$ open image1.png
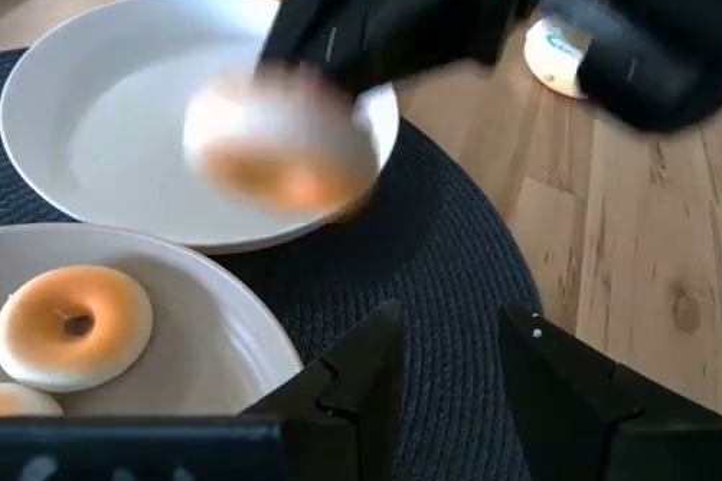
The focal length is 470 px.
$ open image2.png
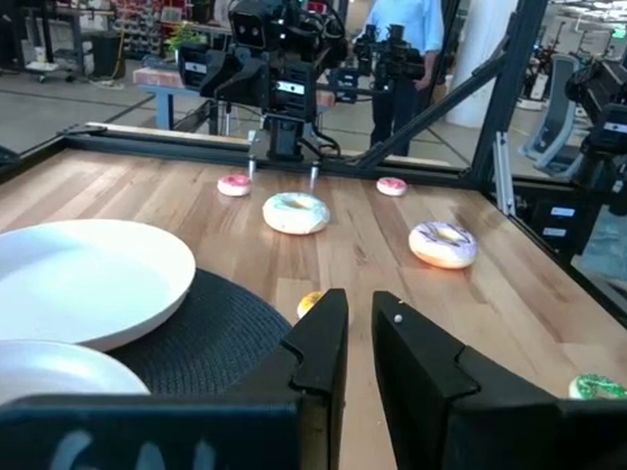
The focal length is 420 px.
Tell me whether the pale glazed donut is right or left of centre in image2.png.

right

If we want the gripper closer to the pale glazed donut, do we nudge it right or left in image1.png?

left

